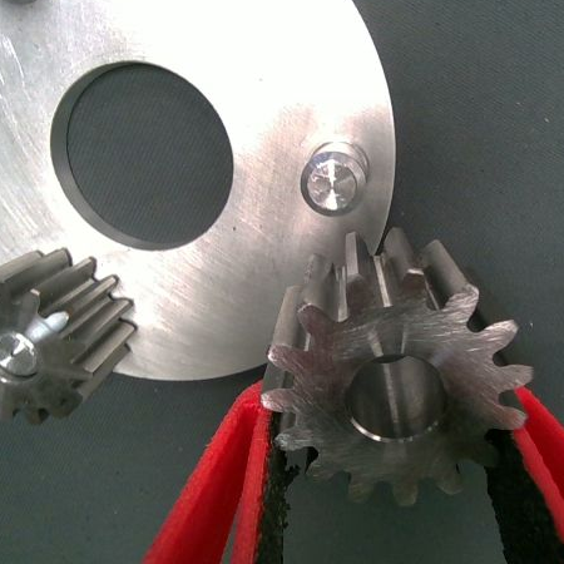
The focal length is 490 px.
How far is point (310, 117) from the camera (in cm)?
12.6
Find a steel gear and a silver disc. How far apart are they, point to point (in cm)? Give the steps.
Steel gear: pixel (381, 381), depth ≈ 7.9 cm
Silver disc: pixel (271, 38), depth ≈ 12.0 cm
Offset in the image plane ≈ 8.0 cm
Depth offset = 12.0 - 7.9 = 4.1 cm
Total distance = sqrt(offset in the image plane^2 + depth offset^2) = sqrt(8.0^2 + 4.1^2) = 9.0 cm
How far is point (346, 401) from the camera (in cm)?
7.5
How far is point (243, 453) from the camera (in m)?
0.08
